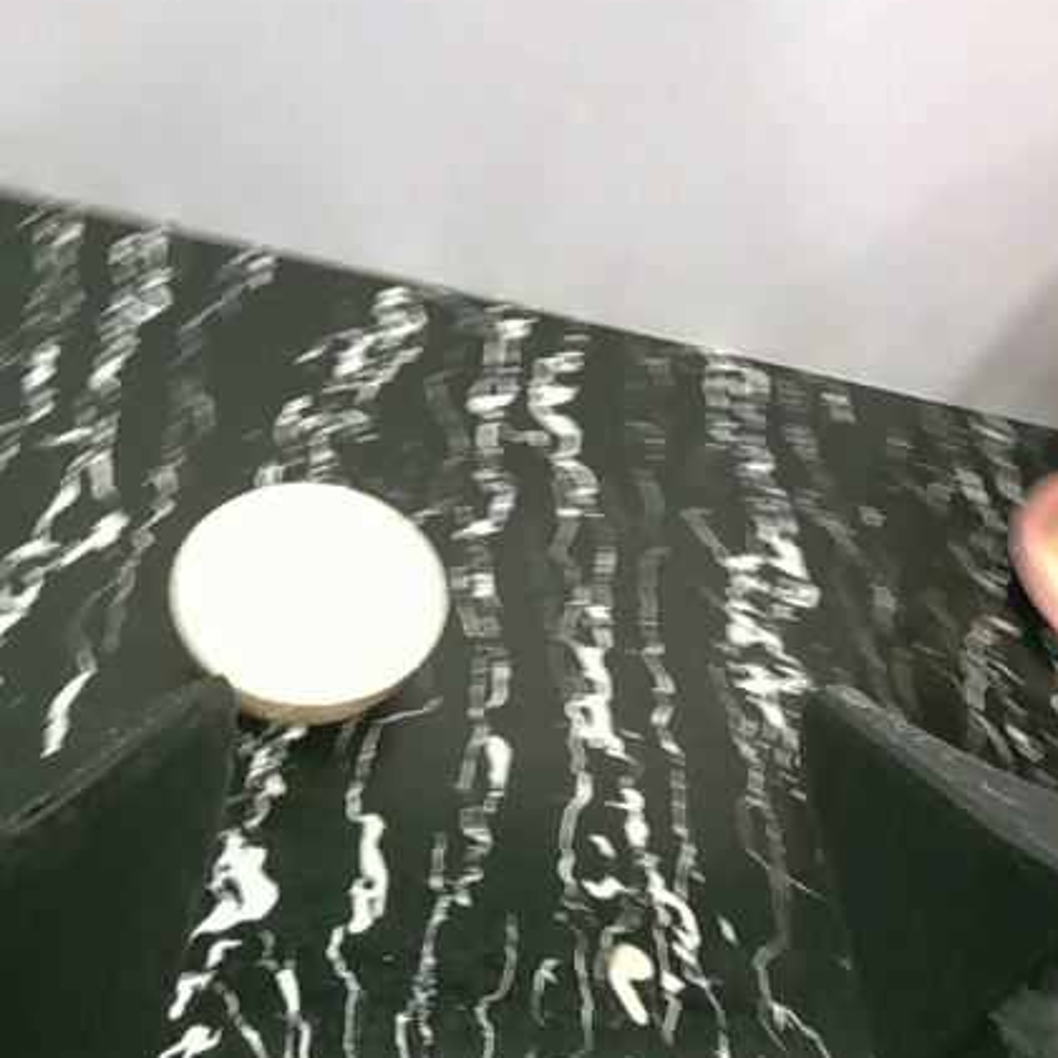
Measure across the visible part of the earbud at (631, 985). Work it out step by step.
Real size ≈ 3.0 cm
Endpoints: (631, 945), (631, 1018)
Apparent size = 1018 - 945 = 73 px
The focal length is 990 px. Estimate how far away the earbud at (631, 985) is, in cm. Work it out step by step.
Distance from the camera = focal length · real size / apparent size = 990 · 3.0 / 73 = 40.7 cm
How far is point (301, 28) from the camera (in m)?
0.53
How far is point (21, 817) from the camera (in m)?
0.09
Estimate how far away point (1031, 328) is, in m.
0.69
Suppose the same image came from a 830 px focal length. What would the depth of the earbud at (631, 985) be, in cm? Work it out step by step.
Distance from the camera = focal length · real size / apparent size = 830 · 3.0 / 73 = 34.1 cm
